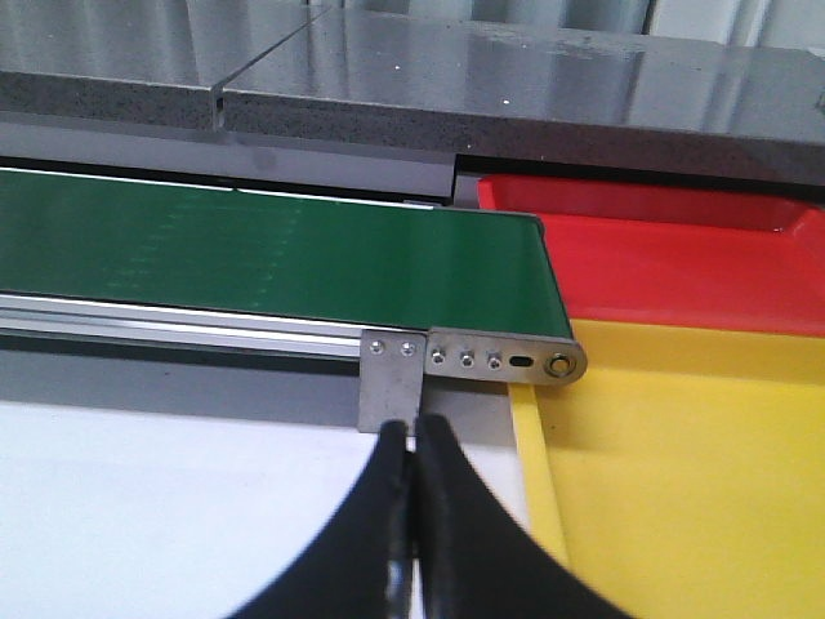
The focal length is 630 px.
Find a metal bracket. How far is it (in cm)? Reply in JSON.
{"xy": [391, 353], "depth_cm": 32.4}
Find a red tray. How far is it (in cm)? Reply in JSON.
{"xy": [640, 252], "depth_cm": 56.4}
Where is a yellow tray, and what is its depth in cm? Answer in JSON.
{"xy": [674, 464], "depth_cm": 34.3}
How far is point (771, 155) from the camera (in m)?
0.57
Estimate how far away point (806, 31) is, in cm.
109.9
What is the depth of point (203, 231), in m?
0.39
